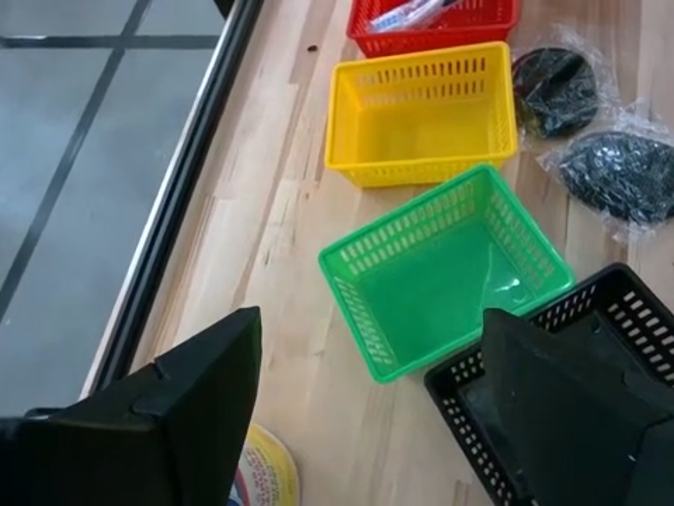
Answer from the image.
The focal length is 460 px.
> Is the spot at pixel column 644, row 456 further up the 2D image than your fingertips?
no
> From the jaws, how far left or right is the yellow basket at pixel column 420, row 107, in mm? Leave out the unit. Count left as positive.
-75
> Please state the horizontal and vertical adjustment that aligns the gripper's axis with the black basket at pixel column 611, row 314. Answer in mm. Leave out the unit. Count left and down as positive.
[-191, 94]
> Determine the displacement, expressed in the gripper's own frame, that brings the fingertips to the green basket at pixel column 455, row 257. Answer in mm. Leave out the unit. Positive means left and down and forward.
[-93, 75, 264]
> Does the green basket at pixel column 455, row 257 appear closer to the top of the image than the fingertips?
yes
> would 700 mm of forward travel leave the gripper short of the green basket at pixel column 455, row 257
no
